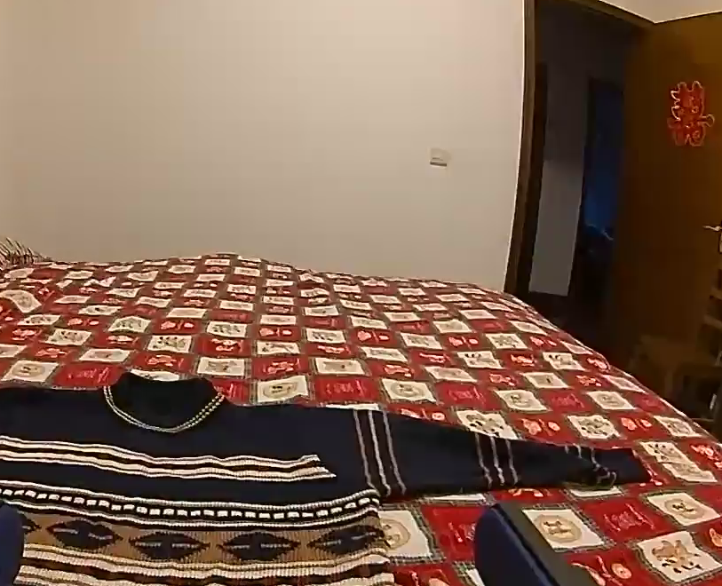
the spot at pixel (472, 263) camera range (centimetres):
269.9
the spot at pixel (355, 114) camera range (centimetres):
239.8
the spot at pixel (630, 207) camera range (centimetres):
290.0
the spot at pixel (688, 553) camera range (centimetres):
44.7
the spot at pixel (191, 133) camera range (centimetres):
221.1
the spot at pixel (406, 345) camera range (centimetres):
104.8
